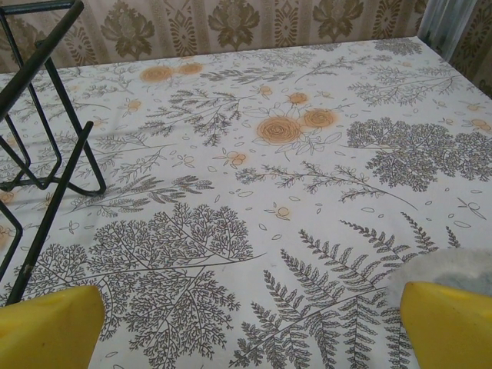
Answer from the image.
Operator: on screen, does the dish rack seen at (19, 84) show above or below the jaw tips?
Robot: In the image, the dish rack seen at (19, 84) is above the jaw tips.
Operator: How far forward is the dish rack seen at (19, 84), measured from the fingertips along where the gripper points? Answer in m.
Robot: 0.045m more.
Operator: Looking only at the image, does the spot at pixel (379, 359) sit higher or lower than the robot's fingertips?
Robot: The spot at pixel (379, 359) is lower in the image.
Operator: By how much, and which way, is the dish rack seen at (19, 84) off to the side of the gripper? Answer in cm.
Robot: 8.4cm to the left or so.
